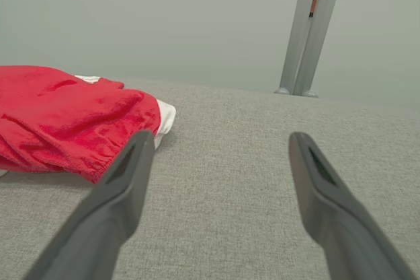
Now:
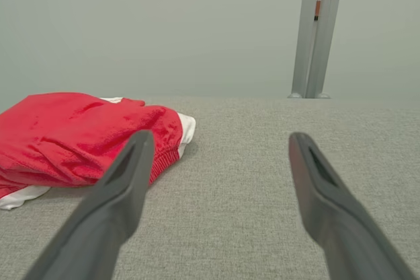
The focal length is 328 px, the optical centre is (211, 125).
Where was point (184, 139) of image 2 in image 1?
[162, 129]
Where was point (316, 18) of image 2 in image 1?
[311, 14]
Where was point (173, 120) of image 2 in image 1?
[151, 108]
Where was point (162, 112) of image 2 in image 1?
[140, 98]
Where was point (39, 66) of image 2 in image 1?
[16, 36]
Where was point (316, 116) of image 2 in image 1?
[304, 115]
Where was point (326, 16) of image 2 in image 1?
[321, 12]
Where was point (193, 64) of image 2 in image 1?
[180, 49]
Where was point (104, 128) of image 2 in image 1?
[73, 110]
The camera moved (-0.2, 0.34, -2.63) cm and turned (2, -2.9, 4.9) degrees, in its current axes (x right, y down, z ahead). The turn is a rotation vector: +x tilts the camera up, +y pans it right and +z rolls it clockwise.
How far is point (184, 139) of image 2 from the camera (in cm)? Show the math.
Same point in image 1: (162, 129)
Lens distortion: small
Without the rotation = (162, 129) rotated by (-2, 2.9, -4.9) degrees = (180, 144)
Disparity in y = 144 - 139 = 5 px, too small to triangulate
Depth by eye ≈ 32.8 cm
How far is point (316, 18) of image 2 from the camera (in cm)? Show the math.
Same point in image 1: (311, 14)
Lens distortion: small
Without the rotation = (311, 14) rotated by (-2, 2.9, -4.9) degrees = (319, 16)
Disparity in x = 319 - 316 = 3 px, too small to triangulate
Depth by eye ≈ 72.5 cm
